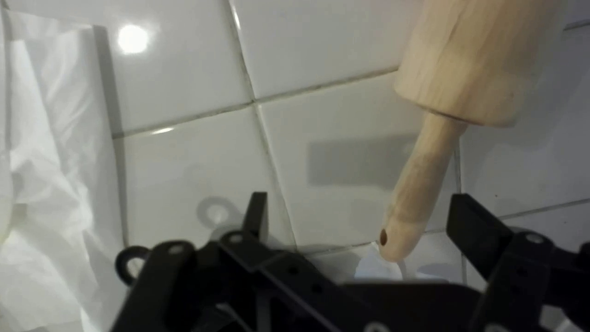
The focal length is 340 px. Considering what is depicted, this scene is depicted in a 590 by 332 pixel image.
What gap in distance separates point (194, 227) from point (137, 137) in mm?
68

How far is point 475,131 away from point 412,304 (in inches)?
5.81

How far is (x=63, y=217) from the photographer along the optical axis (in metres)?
0.219

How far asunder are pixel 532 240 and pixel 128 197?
0.214 metres

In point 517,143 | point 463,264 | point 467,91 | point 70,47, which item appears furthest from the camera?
point 463,264

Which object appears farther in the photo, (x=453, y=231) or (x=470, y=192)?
(x=470, y=192)

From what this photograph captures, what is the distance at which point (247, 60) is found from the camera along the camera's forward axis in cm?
18.6

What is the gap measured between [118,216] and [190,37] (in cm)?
12.2

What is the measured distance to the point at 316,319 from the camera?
2.97 inches

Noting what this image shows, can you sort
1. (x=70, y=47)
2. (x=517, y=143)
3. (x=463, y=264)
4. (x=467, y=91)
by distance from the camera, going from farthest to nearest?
1. (x=463, y=264)
2. (x=517, y=143)
3. (x=70, y=47)
4. (x=467, y=91)

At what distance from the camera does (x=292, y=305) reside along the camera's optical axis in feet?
0.272

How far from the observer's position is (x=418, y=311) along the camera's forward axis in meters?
0.086

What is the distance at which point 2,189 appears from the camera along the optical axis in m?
0.207

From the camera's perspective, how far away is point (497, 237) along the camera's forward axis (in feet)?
0.408

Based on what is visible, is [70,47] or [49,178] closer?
[70,47]

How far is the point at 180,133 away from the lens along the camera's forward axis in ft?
0.661

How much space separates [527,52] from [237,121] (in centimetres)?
14.3

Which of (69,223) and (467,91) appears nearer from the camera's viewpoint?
(467,91)

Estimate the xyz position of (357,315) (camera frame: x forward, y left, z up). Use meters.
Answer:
(0.073, -0.013, -0.032)

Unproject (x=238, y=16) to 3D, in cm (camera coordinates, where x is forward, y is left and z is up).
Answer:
(17.7, 3.0, 7.9)

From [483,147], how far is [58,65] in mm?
242

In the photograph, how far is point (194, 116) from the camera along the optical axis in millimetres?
198

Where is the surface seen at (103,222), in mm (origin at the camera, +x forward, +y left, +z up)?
(210, 120, -35)
